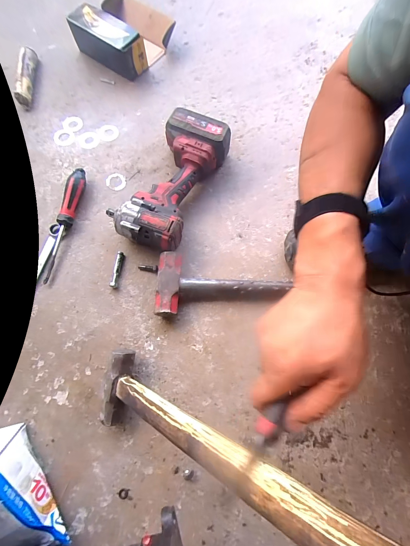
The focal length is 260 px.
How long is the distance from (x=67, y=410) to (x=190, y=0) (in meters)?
0.98

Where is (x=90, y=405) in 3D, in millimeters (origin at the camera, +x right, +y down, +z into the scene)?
(-182, 211, 410)

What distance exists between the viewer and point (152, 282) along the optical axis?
469 millimetres

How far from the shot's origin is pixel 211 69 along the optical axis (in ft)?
2.01

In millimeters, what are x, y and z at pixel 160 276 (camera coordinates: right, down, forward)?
(-75, 5, 434)

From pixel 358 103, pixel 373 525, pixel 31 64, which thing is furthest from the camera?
pixel 31 64

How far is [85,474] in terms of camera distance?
0.38m

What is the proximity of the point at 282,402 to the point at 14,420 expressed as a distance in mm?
428

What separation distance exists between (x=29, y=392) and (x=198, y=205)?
436mm

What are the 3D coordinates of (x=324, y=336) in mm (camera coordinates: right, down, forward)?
(92, 49, 197)

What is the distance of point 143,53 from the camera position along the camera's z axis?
1.869ft

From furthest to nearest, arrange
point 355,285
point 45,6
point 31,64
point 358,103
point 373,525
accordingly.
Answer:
1. point 45,6
2. point 31,64
3. point 373,525
4. point 358,103
5. point 355,285

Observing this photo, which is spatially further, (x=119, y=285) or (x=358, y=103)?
(x=119, y=285)

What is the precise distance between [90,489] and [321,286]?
43.7cm

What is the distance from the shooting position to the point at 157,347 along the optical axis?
0.44 m

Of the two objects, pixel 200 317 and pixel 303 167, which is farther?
pixel 200 317

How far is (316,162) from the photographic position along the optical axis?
25.7 cm

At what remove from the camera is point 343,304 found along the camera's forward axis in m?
0.21

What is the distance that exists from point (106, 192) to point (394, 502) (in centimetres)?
70.4

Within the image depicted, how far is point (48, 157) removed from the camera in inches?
21.11

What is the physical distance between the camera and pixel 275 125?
0.57 metres

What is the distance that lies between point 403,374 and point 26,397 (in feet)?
2.03

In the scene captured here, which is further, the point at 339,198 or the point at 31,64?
the point at 31,64
